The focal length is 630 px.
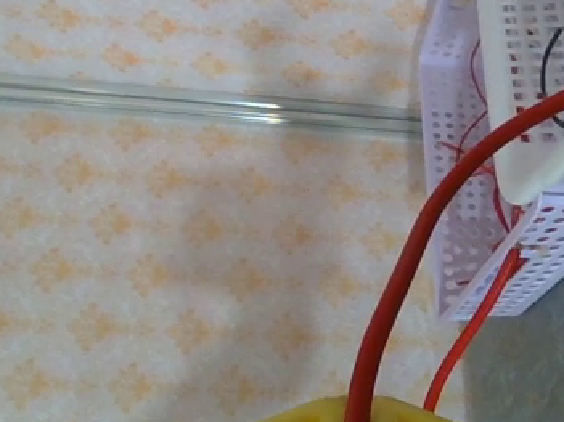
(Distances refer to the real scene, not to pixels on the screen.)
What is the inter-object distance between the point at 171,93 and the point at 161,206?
170 mm

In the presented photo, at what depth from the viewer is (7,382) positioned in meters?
0.794

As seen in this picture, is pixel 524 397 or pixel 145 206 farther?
pixel 145 206

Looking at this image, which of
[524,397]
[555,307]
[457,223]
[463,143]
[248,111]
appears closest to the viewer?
[555,307]

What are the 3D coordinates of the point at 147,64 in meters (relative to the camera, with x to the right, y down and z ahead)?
(-0.185, -0.203, 0.896)

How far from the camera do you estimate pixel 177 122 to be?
0.949m

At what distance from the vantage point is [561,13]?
407mm

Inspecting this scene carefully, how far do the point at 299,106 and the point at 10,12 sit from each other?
39.3 centimetres

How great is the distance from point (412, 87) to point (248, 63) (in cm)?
23.6

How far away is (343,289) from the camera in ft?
2.797

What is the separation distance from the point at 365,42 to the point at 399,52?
49mm

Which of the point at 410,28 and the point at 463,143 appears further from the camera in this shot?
the point at 410,28

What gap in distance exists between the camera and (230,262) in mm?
864

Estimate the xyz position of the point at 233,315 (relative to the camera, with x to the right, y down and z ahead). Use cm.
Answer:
(-6.1, 13.5, 83.5)

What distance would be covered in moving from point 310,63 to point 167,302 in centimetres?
37.2

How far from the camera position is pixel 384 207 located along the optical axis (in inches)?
35.66

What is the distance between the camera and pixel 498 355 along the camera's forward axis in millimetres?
636

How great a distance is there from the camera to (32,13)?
818 mm

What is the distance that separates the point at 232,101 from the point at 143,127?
5.23 inches

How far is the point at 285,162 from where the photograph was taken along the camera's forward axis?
93.0 cm

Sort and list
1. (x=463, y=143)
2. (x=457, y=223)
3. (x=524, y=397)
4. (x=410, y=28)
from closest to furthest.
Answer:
(x=524, y=397)
(x=457, y=223)
(x=463, y=143)
(x=410, y=28)

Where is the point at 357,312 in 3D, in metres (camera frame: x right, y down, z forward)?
(0.102, 0.135, 0.840)

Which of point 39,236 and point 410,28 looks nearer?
point 410,28
